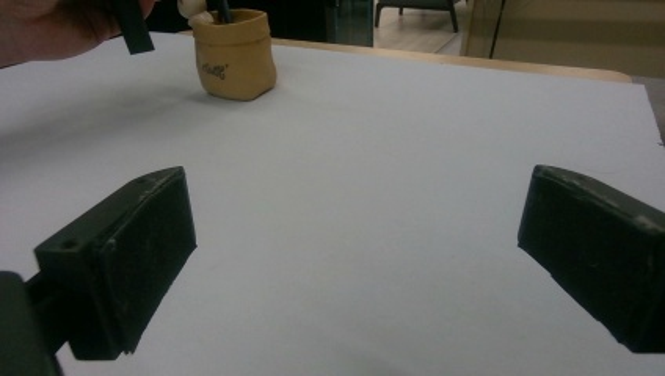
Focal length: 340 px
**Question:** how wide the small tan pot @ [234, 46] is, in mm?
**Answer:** 79

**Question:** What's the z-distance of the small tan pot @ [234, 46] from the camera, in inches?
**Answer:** 13.0

